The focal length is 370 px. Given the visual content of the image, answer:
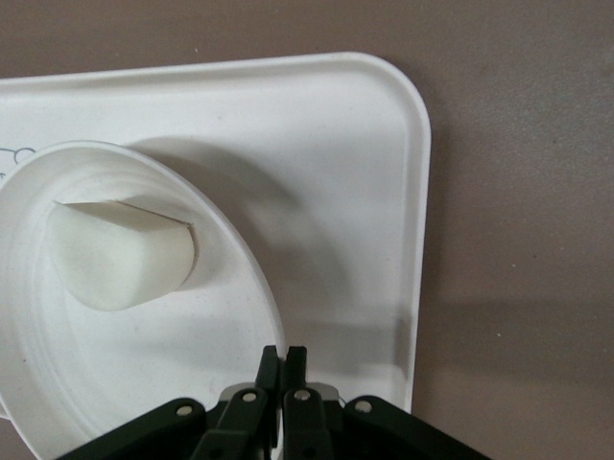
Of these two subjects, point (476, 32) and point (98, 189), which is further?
point (98, 189)

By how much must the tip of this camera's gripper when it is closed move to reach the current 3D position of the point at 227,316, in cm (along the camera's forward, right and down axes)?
(1.9, -2.9, -1.8)

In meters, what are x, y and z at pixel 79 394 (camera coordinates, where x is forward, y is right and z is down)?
(0.216, -0.135, 0.096)

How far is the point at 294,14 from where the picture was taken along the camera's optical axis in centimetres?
16.0

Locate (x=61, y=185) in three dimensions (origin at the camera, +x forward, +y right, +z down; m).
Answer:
(0.181, -0.122, -0.023)

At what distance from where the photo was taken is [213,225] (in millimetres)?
172

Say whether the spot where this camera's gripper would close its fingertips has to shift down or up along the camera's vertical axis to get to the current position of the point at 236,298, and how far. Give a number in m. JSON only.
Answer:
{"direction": "up", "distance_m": 0.027}

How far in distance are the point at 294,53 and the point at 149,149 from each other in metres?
0.091

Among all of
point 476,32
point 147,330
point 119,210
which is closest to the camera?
point 476,32

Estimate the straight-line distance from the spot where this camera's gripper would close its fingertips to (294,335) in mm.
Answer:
27

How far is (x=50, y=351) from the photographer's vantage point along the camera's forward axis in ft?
0.707

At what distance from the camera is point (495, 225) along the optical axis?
6.01 inches

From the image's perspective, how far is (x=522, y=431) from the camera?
166 millimetres

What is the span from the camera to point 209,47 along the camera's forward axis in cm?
17.5

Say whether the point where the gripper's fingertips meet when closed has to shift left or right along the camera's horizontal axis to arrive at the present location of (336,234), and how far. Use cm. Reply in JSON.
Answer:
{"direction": "right", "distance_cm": 2.3}

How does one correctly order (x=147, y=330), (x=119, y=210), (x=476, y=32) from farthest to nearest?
(x=147, y=330), (x=119, y=210), (x=476, y=32)

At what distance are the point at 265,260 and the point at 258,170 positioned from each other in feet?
0.147

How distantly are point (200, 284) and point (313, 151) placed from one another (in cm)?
8.6

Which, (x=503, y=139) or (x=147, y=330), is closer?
(x=503, y=139)

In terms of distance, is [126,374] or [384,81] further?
[126,374]

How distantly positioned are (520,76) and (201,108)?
139 mm

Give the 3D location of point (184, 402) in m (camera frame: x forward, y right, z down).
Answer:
(0.111, -0.038, 0.052)

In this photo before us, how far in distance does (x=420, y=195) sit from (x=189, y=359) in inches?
5.68

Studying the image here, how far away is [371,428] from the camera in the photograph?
10.0 centimetres

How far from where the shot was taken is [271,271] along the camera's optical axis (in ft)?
0.612

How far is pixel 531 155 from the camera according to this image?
0.144 metres

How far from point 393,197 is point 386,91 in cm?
4.4
